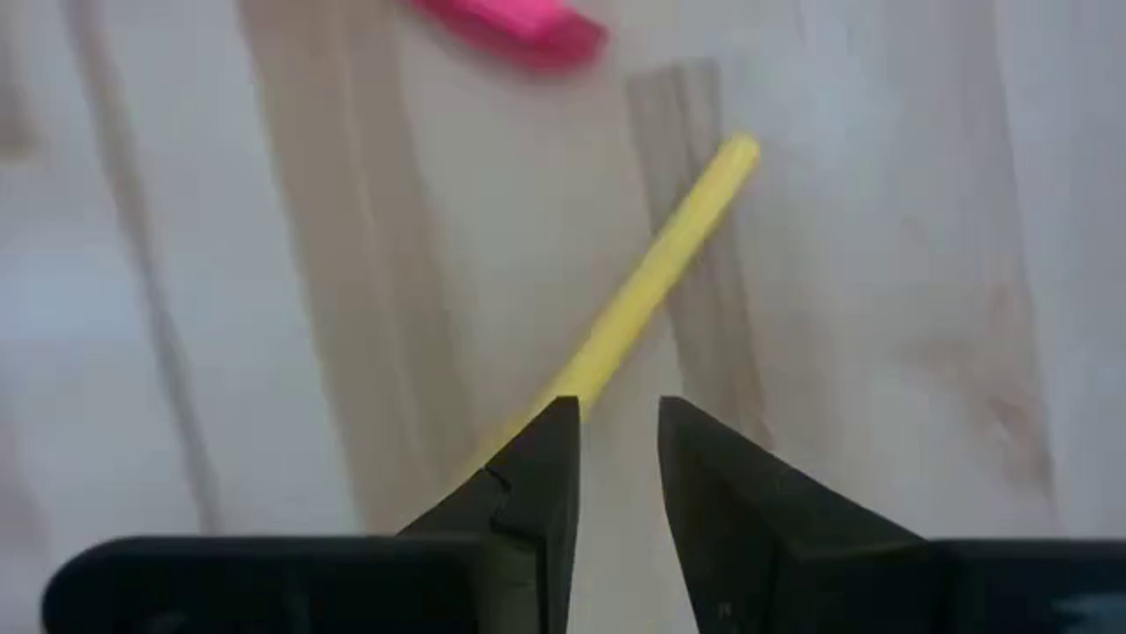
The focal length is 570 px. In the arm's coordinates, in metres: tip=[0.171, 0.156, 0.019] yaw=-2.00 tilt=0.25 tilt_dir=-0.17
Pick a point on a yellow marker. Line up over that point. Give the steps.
Yellow marker: pixel (581, 381)
Where the gripper would land: (615, 380)
Offset right in the image ≈ -0.009 m
Offset up in the image ≈ 0.000 m
Image right, in the arm's axes = (cos(yaw), sin(yaw)) = (cos(-2.00), sin(-2.00)) = (-0.416, -0.909)
Image up, in the arm's axes = (-sin(yaw), cos(yaw)) = (0.909, -0.416)
Move = offset right × image right + offset up × image up = -0.009 × (-0.416, -0.909) + 0.000 × (0.909, -0.416) = (0.004, 0.008) m
Goal = tip + move = (0.171, 0.156) + (0.004, 0.008) = (0.175, 0.164) m
Length of the move = √(0.004² + 0.008²) = 0.009 m
Lined up before moving (within 0.02 m)? 0.009 < 0.02, so yes
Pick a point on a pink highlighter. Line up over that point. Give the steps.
Pink highlighter: pixel (533, 32)
Where the gripper would land: (615, 380)
Offset right in the image ≈ -0.020 m
Offset up in the image ≈ 0.081 m
Image right, in the arm's axes = (cos(yaw), sin(yaw)) = (cos(-2.00), sin(-2.00)) = (-0.416, -0.909)
Image up, in the arm's axes = (-sin(yaw), cos(yaw)) = (0.909, -0.416)
Move = offset right × image right + offset up × image up = -0.020 × (-0.416, -0.909) + 0.081 × (0.909, -0.416) = (0.082, -0.016) m
Goal = tip + move = (0.171, 0.156) + (0.082, -0.016) = (0.253, 0.140) m
Length of the move = √(0.082² + (-0.016)²) = 0.084 m
Lined up before moving (within 0.02 m)? 0.084 ≥ 0.02, so no
